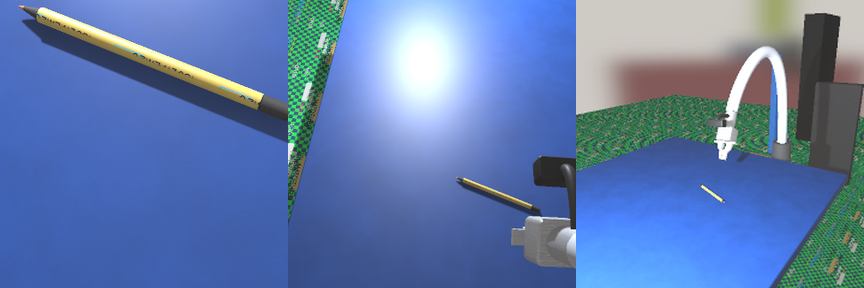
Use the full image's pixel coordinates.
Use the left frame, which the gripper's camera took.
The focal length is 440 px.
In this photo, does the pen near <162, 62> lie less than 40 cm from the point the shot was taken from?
yep
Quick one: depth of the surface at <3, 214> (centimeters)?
21.3
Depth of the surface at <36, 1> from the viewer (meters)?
0.237
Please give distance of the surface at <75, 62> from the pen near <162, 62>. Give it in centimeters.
4.6
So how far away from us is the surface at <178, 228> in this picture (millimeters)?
197
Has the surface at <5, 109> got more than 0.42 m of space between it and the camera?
nope
